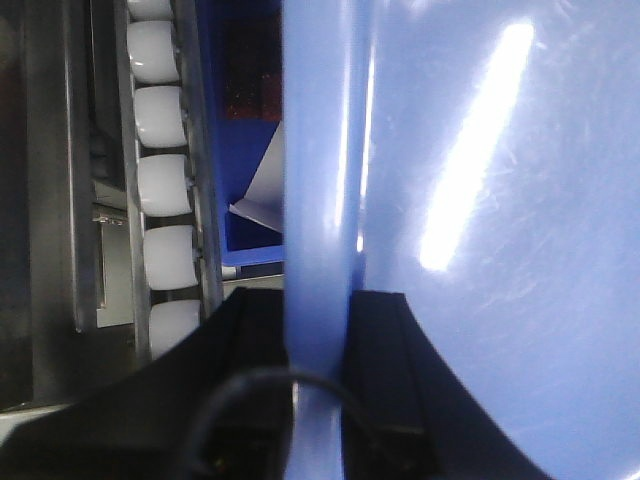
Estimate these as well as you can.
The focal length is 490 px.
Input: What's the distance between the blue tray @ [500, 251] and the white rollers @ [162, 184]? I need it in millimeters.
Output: 170 millimeters
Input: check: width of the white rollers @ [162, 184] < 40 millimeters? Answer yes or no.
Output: Yes
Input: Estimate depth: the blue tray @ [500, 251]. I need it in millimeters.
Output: 151 millimeters
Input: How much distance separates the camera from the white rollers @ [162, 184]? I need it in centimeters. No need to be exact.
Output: 25 centimeters
